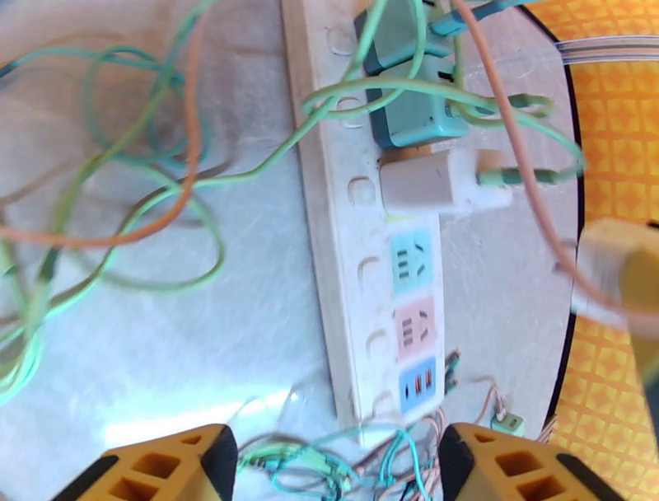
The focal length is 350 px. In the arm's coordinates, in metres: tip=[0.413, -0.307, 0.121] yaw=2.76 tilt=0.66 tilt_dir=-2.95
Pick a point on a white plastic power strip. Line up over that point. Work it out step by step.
White plastic power strip: pixel (378, 264)
Spot straight below the gripper: (227, 330)
Offset right in the picture ~ 0.076 m
Offset up in the picture ~ 0.035 m
Picture right, in the arm's axes = (cos(yaw), sin(yaw)) = (cos(2.76), sin(2.76)) = (-0.928, 0.372)
Picture up, in the arm's axes = (-sin(yaw), cos(yaw)) = (-0.372, -0.928)
Move = offset right * picture right + offset up * picture up = 0.076 * (-0.928, 0.372) + 0.035 * (-0.372, -0.928) = (-0.084, -0.004) m
Target = tip + move = (0.413, -0.307) + (-0.084, -0.004) = (0.329, -0.311) m
Length of the move = sqrt((-0.084)**2 + (-0.004)**2) = 0.084 m
Lined up already (within 0.02 m)? 0.084 >= 0.02, so no
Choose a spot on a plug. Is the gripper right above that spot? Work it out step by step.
Plug: pixel (437, 183)
Spot straight below the gripper: (227, 330)
Offset right in the picture ~ 0.073 m
Offset up in the picture ~ 0.076 m
Picture right, in the arm's axes = (cos(yaw), sin(yaw)) = (cos(2.76), sin(2.76)) = (-0.928, 0.372)
Picture up, in the arm's axes = (-sin(yaw), cos(yaw)) = (-0.372, -0.928)
Move = offset right * picture right + offset up * picture up = 0.073 * (-0.928, 0.372) + 0.076 * (-0.372, -0.928) = (-0.096, -0.043) m
Target = tip + move = (0.413, -0.307) + (-0.096, -0.043) = (0.317, -0.350) m
Length of the move = sqrt((-0.096)**2 + (-0.043)**2) = 0.105 m
Lined up (within 0.02 m)? 0.105 >= 0.02, so no
